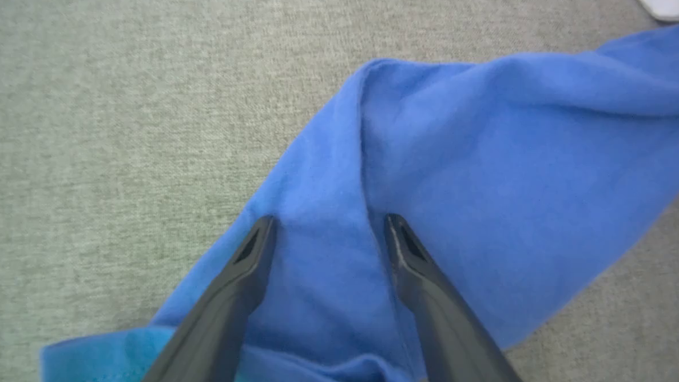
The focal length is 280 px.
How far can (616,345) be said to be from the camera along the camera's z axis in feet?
0.332

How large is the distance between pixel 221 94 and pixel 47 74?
0.237 ft

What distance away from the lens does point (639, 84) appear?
0.325ft

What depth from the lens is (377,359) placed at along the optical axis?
0.087 meters

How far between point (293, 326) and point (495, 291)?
70mm

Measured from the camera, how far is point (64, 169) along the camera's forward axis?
9.8 centimetres

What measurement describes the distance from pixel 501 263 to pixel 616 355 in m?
0.059

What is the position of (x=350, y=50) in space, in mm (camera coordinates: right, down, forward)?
(5, -58, 115)

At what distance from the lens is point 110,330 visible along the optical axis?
3.54 inches

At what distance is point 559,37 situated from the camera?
0.406ft

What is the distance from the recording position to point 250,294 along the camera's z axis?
3.09 inches

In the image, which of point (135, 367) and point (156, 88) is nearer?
point (135, 367)

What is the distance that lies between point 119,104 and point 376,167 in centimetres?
9.9

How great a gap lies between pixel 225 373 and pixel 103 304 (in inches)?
2.30

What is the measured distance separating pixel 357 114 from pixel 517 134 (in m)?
0.064

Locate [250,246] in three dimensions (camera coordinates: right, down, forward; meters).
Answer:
(-0.027, 0.017, 0.088)

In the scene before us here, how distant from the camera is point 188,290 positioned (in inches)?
3.46

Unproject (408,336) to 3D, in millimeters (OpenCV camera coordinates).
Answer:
(22, 46, 91)

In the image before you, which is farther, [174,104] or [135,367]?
[174,104]

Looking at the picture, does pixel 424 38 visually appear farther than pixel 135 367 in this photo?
Yes

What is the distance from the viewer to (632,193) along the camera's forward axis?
106mm
